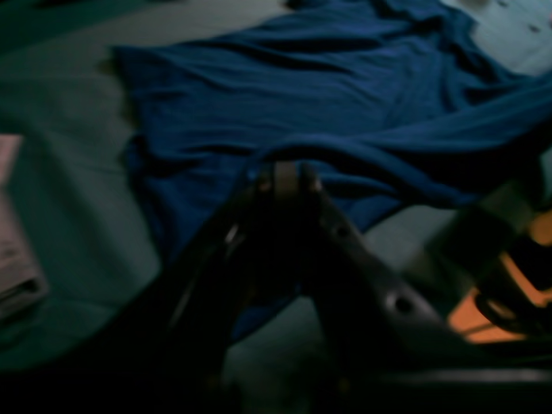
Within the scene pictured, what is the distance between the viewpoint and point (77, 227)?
1.016 ft

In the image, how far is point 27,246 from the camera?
0.970ft

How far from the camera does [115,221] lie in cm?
31.8

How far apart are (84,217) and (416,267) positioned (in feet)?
1.15

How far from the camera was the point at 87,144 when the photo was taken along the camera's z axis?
0.35 meters

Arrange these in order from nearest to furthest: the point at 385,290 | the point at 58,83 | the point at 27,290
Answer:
the point at 385,290, the point at 27,290, the point at 58,83

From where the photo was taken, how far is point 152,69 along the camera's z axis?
40.5cm

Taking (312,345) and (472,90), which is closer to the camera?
(312,345)

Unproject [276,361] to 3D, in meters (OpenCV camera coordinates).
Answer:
(0.001, 0.139, 0.280)

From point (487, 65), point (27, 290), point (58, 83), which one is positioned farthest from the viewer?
point (487, 65)

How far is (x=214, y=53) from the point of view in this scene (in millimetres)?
437

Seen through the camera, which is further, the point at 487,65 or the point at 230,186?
the point at 487,65

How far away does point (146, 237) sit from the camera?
0.31 meters

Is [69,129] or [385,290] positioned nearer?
[385,290]

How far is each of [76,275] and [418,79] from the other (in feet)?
1.67

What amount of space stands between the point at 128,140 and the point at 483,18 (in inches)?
27.11

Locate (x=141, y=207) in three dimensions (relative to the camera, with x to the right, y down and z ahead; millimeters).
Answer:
(-140, 0, 328)

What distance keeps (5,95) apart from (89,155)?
135 millimetres

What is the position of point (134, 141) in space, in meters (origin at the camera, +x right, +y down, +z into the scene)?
(-0.160, -0.075, 0.360)

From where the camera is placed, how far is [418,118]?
17.11 inches

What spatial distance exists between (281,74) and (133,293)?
0.34 metres

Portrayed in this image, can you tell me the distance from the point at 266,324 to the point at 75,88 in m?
0.36

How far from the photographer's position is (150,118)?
1.228 ft
